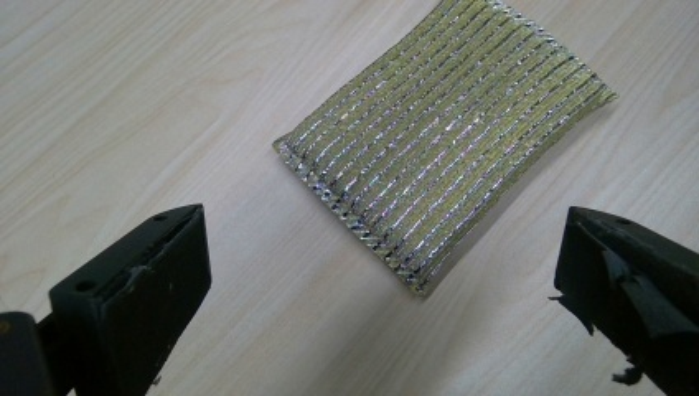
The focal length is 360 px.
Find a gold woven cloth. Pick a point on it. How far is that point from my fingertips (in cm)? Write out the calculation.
Where the fingertips would meet: at (380, 221), depth ≈ 11.4 cm
Gold woven cloth: at (411, 150), depth ≈ 16.4 cm
Ahead = object depth - fingertip depth = 16.4 - 11.4 = 5.0 cm
Right of the fingertips ≈ 1.9 cm
Down from the fingertips ≈ -2.9 cm
Straight-line distance = √(ahead² + right² + down²) = √(5.0² + 1.9² + (-2.9)²) = 6.1 cm
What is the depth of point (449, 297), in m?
0.153
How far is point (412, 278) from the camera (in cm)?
15.2
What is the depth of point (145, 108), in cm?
19.4
